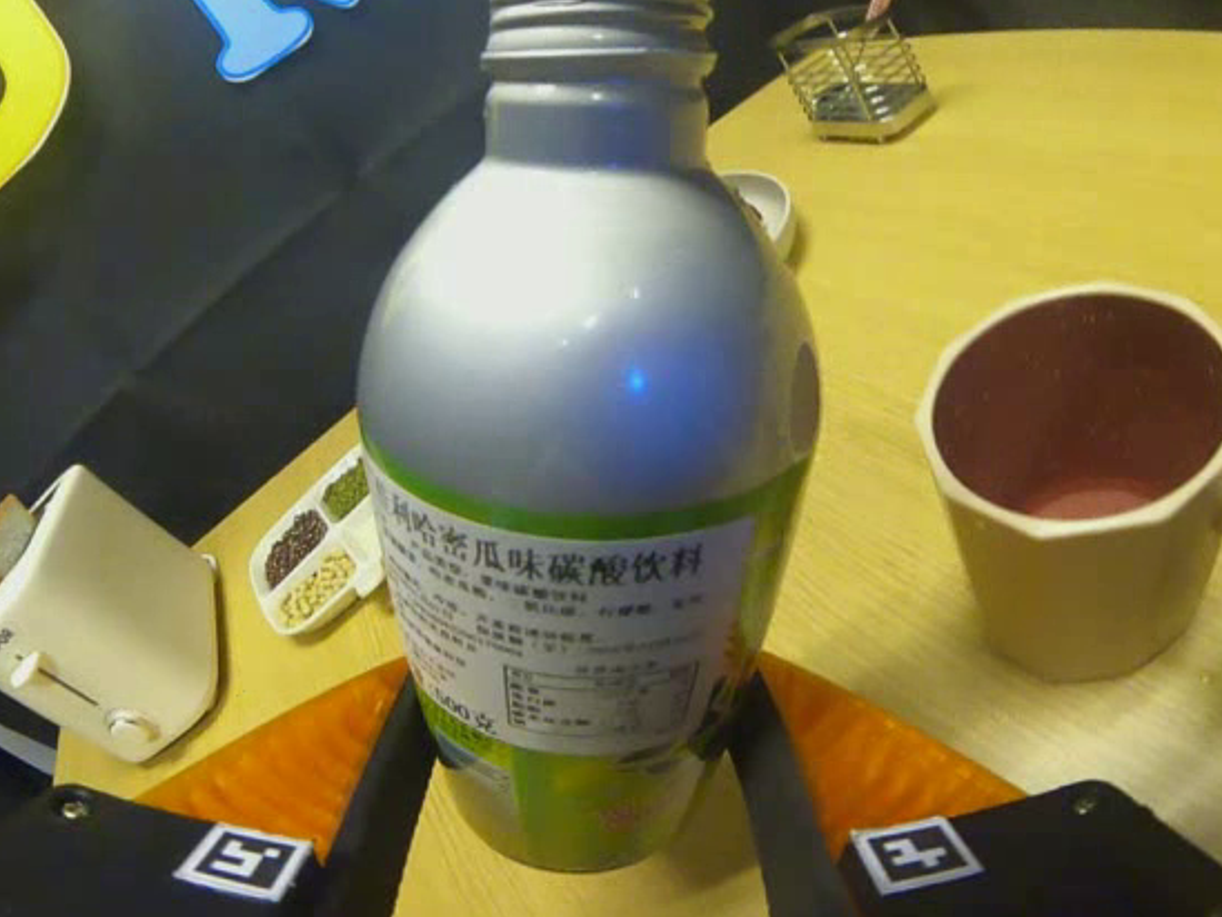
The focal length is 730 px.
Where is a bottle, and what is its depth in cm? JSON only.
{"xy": [586, 330], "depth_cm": 7.3}
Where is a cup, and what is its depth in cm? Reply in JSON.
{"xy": [1098, 475], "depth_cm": 18.7}
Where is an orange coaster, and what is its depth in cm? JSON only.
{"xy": [898, 764], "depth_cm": 9.1}
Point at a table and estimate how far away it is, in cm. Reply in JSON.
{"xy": [1142, 174], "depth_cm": 33.5}
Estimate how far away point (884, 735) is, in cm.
10.0
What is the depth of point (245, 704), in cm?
34.6
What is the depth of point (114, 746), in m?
0.305
